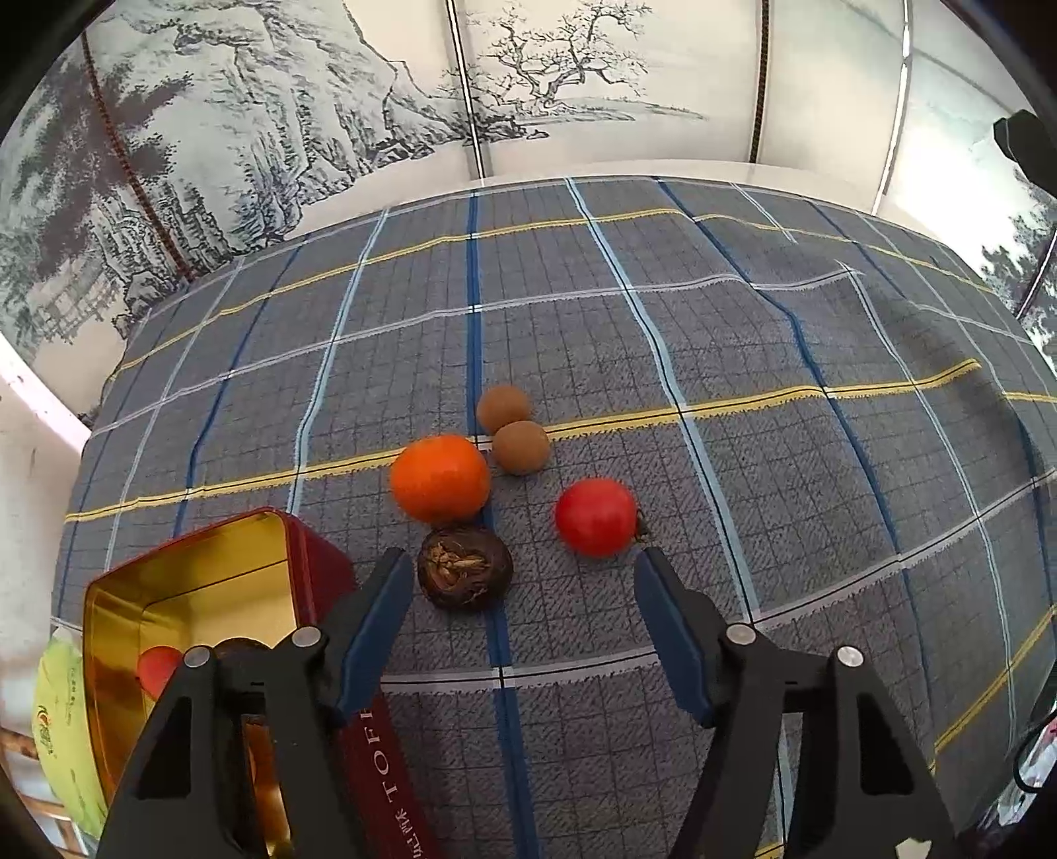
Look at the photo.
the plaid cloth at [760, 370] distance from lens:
207 mm
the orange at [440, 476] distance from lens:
150 mm
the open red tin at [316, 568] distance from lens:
132 mm
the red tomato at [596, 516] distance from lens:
147 mm
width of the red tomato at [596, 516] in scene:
33 mm
